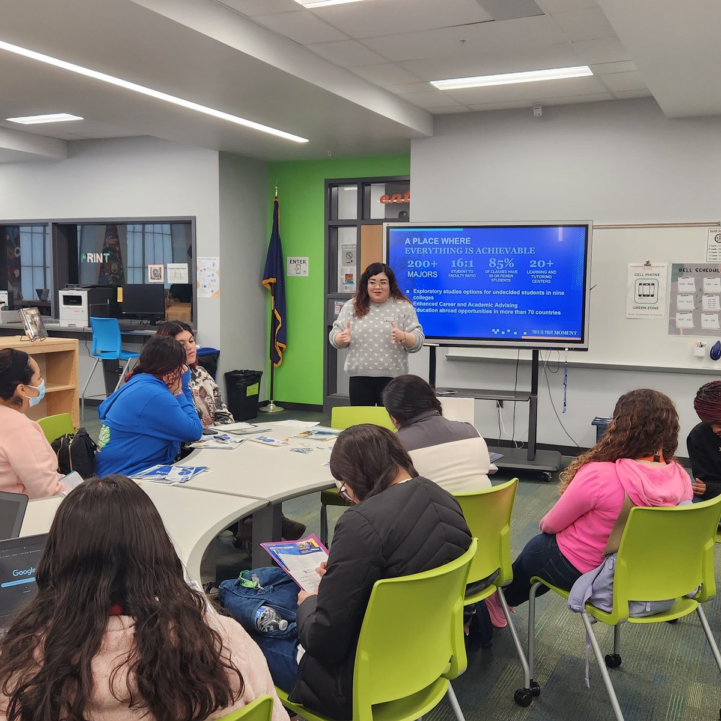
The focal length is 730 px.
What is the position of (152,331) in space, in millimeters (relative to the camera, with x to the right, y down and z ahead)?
(-2105, -289, 7414)

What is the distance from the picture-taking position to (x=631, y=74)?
192 inches

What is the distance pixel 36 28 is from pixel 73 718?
3497mm

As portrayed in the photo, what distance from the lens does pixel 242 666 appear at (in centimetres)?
127

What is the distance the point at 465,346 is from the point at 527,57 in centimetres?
208

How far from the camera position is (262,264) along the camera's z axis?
788cm

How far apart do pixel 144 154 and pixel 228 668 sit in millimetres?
7099

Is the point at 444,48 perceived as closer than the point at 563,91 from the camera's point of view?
Yes

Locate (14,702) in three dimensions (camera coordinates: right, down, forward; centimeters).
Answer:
(-51, 50, 108)

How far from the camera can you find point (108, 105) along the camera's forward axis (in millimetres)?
5242

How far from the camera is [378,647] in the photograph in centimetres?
169

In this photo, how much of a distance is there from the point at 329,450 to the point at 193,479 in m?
0.75

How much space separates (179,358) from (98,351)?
4337mm

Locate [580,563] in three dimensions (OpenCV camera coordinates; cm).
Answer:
(74, 69, 247)

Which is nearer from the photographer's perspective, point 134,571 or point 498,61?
point 134,571

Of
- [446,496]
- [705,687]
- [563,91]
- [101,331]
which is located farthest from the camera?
[101,331]

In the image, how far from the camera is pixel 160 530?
1.23m

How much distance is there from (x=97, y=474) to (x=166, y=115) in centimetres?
336

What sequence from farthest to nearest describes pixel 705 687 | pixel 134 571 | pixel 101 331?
pixel 101 331
pixel 705 687
pixel 134 571

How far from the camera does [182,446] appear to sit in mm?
3561

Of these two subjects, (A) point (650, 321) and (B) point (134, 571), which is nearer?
(B) point (134, 571)

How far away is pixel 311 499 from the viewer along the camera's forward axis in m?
4.85

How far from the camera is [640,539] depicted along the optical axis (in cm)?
220
